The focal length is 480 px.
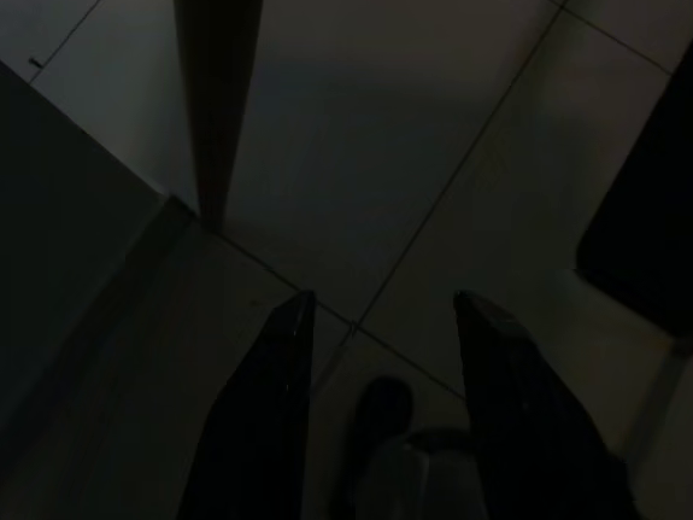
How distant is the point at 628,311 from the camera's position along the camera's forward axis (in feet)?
2.149

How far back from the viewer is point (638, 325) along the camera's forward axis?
65.2 centimetres

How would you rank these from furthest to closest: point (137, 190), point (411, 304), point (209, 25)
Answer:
point (411, 304) > point (137, 190) > point (209, 25)

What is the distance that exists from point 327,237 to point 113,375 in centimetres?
33.2

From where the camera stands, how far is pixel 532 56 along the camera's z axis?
712mm

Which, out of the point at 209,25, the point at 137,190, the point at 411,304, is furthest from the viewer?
the point at 411,304

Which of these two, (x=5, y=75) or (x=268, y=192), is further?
(x=268, y=192)

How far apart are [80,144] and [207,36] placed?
0.209 metres

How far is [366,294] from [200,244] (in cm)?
23.5

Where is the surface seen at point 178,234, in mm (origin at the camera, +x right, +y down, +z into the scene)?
(-226, -34, 651)

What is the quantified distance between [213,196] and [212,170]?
0.255 feet

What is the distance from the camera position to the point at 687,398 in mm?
635

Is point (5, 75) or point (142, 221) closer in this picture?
point (5, 75)

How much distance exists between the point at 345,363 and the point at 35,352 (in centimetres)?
35.9

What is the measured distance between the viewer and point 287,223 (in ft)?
2.165

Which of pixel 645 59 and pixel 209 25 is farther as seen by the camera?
pixel 645 59

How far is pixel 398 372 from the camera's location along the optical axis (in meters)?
0.634

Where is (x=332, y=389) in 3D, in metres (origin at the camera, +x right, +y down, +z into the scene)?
(-0.019, 0.168, 0.630)

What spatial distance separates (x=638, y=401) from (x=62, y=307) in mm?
722

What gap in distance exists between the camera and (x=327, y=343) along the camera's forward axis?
63.9 centimetres

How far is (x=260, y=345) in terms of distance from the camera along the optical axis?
0.281ft

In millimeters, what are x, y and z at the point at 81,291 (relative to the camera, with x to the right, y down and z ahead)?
(-296, 35, 538)

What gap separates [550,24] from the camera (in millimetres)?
721
